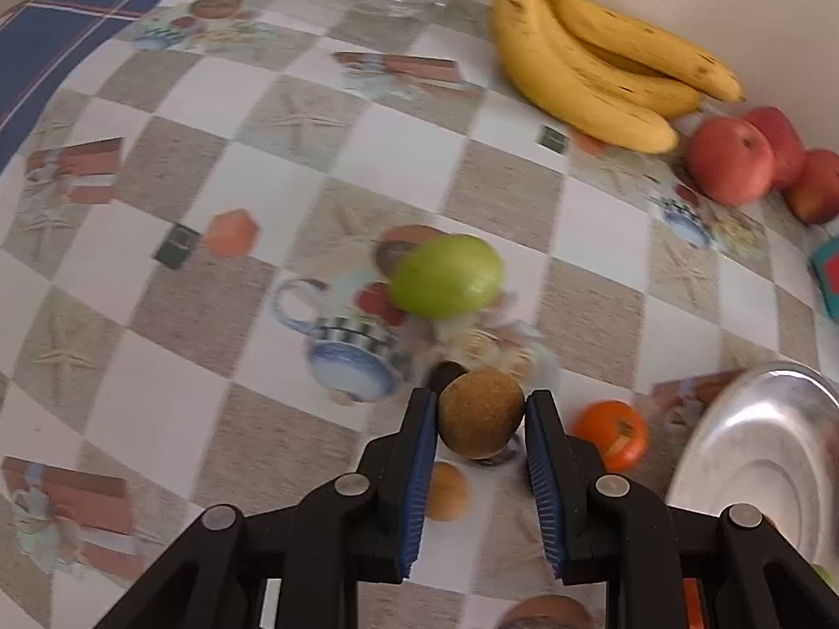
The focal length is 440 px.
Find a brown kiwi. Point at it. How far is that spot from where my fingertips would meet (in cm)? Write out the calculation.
Where the fingertips would meet: at (475, 399), depth ≈ 13.1 cm
Brown kiwi: at (480, 413), depth ≈ 11.5 cm
Forward = object depth - fingertip depth = 11.5 - 13.1 = -1.6 cm
Right of the fingertips ≈ 0.1 cm
Down from the fingertips ≈ 0.0 cm
Distance = sqrt(forward^2 + right^2 + down^2) = sqrt((-1.6)^2 + 0.1^2 + 0.0^2) = 1.6 cm
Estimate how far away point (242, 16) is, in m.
0.274
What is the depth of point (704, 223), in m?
0.307
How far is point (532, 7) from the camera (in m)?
0.274
